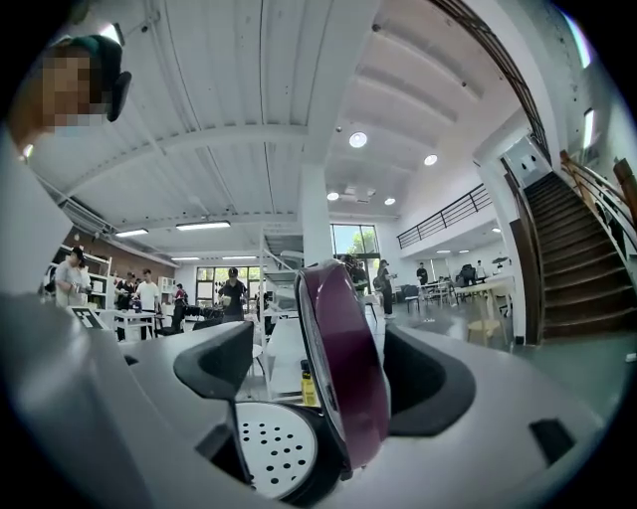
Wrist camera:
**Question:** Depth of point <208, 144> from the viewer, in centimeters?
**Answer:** 121.8 cm.

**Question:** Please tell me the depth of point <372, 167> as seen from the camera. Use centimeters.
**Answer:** 578.1 cm.

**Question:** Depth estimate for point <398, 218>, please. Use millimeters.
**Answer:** 7796 mm.

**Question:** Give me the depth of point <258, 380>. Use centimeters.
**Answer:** 163.6 cm.

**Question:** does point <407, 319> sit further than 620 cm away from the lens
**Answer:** No.

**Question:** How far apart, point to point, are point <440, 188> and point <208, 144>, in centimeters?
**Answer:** 757.2 cm.

